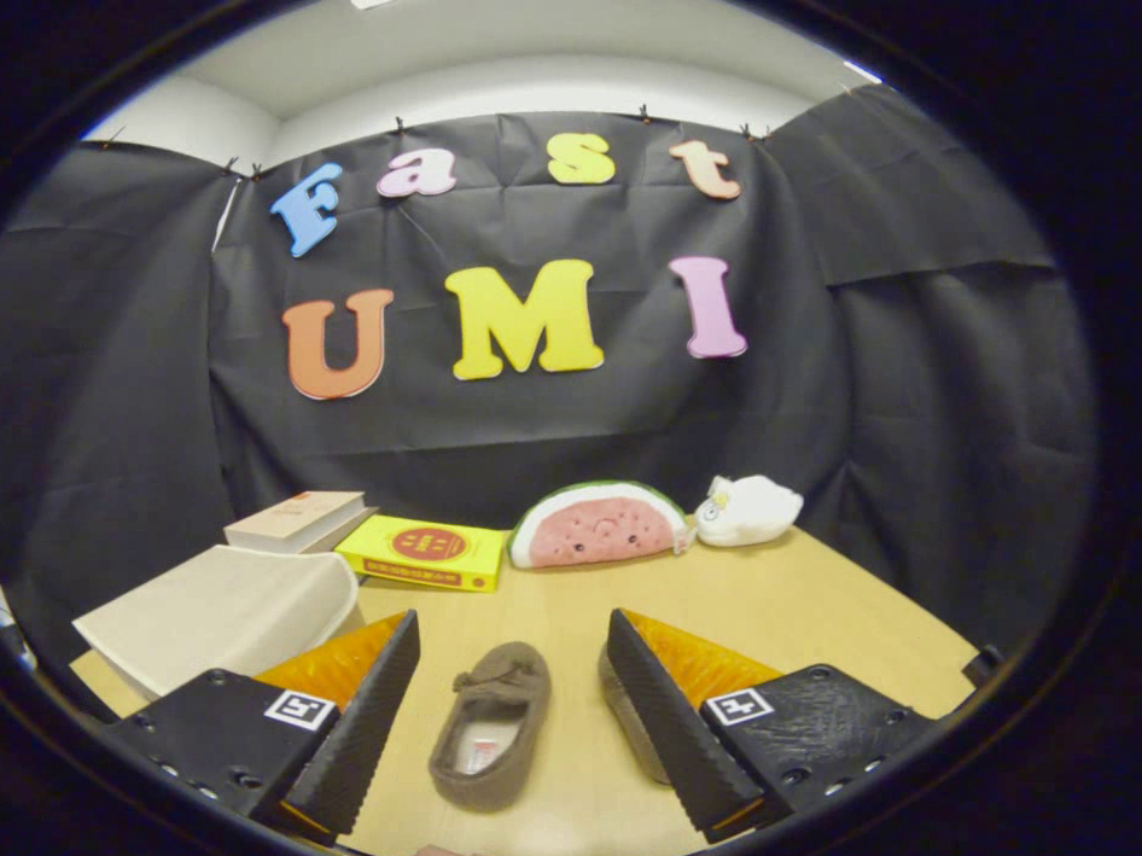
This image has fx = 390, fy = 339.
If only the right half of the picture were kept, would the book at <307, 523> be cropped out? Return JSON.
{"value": "yes"}
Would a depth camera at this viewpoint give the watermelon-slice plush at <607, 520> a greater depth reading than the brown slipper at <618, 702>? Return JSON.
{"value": "yes"}
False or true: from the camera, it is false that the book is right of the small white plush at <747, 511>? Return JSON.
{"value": "true"}
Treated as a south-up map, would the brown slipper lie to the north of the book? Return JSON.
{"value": "yes"}
